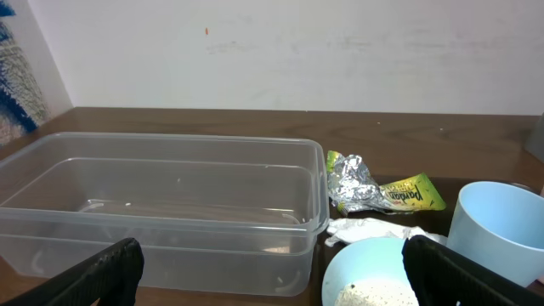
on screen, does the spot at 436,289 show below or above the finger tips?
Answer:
below
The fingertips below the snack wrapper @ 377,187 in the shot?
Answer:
yes
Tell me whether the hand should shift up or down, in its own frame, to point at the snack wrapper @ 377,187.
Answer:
down
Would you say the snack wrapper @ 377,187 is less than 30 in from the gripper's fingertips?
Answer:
yes
